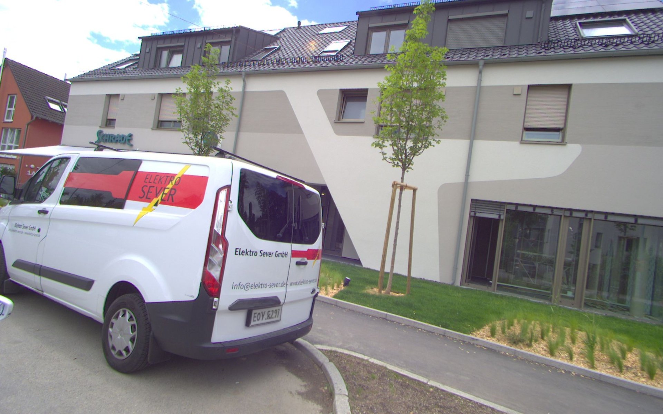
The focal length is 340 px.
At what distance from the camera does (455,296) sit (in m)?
7.90

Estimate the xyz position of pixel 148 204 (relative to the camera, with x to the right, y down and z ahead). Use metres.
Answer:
(-1.69, -0.10, 3.13)

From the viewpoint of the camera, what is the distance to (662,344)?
558 cm

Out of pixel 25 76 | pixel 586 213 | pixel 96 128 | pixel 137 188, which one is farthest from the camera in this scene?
pixel 25 76

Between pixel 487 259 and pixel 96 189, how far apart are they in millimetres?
15036

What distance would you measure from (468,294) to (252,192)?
7.32 m

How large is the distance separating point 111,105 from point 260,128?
1004cm

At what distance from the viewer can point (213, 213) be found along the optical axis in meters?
2.81

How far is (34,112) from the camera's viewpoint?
25.1 metres

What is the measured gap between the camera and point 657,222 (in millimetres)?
8945

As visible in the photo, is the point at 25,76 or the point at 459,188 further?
the point at 25,76

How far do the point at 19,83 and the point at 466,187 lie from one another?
33.5 metres

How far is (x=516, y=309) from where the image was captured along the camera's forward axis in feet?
23.6

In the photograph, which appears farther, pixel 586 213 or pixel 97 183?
pixel 586 213

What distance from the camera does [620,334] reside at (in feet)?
19.6

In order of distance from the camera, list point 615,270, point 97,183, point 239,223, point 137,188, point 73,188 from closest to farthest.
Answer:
point 239,223
point 137,188
point 97,183
point 73,188
point 615,270

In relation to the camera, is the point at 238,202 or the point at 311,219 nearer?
the point at 238,202

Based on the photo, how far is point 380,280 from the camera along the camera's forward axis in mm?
8659

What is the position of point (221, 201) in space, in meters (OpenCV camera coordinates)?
(-0.92, -0.12, 2.83)

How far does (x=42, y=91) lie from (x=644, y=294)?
3882 centimetres

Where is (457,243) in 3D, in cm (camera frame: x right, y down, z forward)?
(392, 81, 1074)

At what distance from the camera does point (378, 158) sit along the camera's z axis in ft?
39.3

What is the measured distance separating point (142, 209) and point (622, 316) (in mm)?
11528
